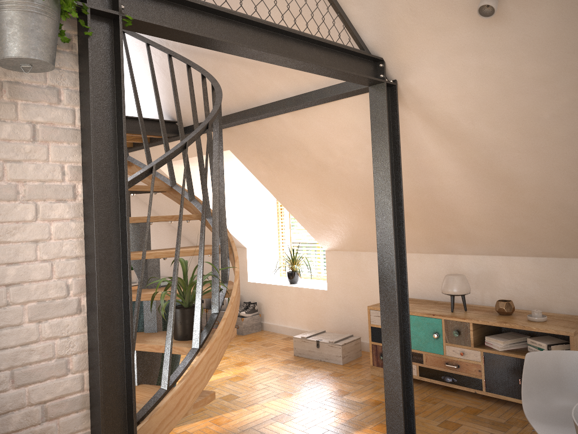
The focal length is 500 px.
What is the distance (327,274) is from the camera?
5846 millimetres

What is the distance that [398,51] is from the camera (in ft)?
10.1

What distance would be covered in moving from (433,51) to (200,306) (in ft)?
6.51

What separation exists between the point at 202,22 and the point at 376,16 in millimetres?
1161

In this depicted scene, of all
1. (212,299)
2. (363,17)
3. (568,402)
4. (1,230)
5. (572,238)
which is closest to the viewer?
(1,230)

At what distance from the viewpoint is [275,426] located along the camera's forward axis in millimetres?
3630

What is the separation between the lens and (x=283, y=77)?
3.75m

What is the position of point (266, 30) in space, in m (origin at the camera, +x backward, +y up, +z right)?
(-2.57, 0.85, -0.11)

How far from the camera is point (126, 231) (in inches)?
75.9

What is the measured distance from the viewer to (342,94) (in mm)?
3465

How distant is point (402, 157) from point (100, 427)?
112 inches

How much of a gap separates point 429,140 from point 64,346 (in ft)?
8.95

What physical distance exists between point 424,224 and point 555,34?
2.22 m

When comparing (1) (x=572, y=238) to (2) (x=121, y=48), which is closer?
(2) (x=121, y=48)

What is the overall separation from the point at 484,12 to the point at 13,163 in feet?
7.25

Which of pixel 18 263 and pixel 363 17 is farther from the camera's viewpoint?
pixel 363 17

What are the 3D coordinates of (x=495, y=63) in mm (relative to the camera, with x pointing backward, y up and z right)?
(-2861, 758, 1184)

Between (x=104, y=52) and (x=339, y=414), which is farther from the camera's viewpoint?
(x=339, y=414)

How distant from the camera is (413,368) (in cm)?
435

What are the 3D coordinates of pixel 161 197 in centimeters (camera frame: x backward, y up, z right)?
(-678, -2, -173)

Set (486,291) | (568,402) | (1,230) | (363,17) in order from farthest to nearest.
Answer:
(486,291), (363,17), (568,402), (1,230)

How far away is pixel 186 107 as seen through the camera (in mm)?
4668

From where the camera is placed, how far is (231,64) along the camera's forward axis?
3.89 meters
